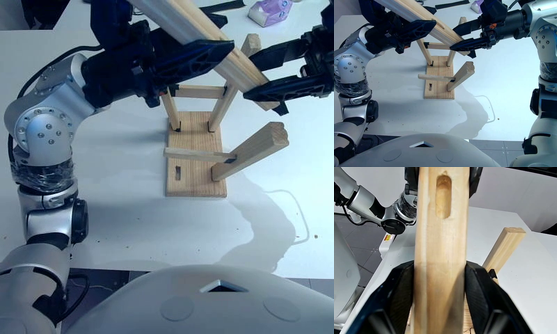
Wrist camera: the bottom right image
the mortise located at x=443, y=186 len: 3.3 centimeters
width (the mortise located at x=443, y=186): 1.2 centimeters
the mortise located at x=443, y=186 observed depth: 8.5 centimeters
